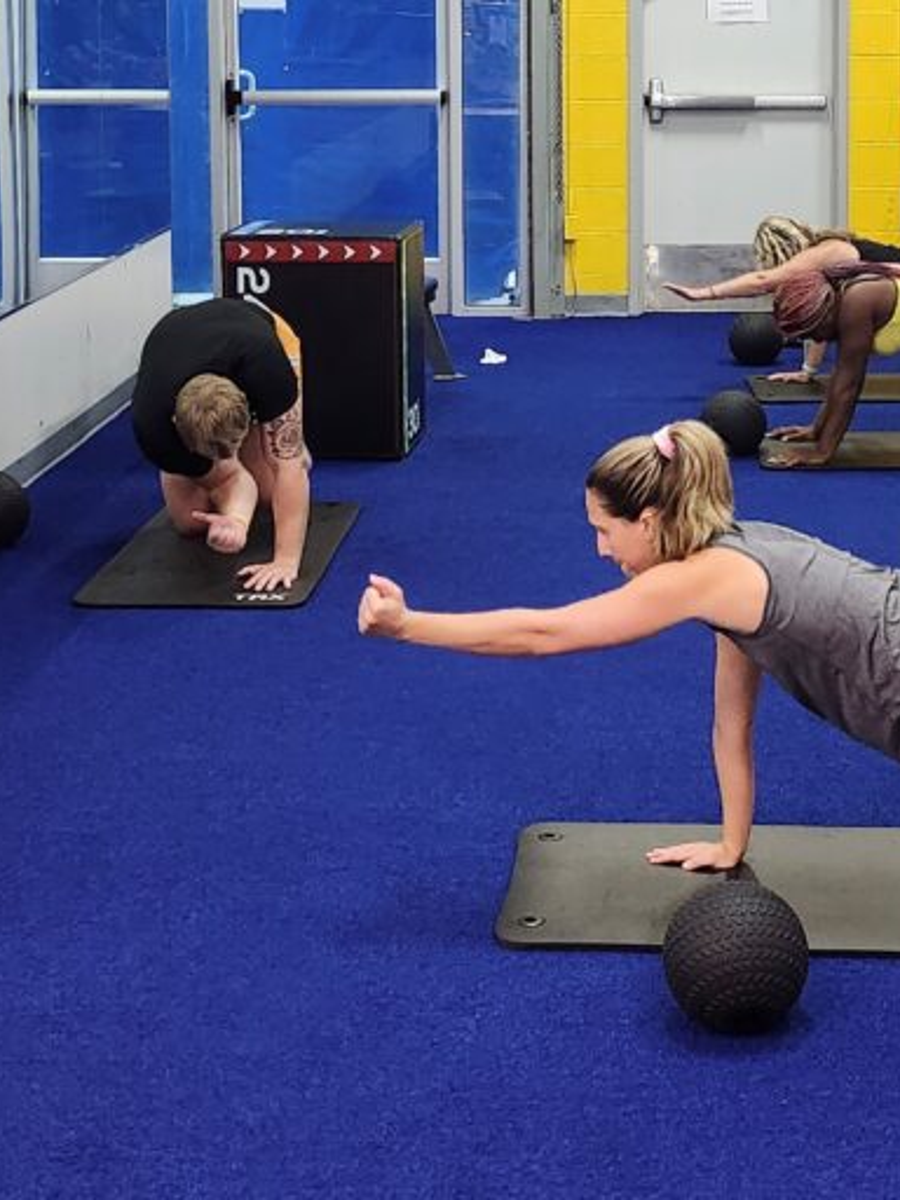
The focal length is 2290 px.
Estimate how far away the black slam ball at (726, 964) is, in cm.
371.1
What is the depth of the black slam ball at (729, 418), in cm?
818.8
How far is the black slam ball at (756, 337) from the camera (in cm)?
990.6
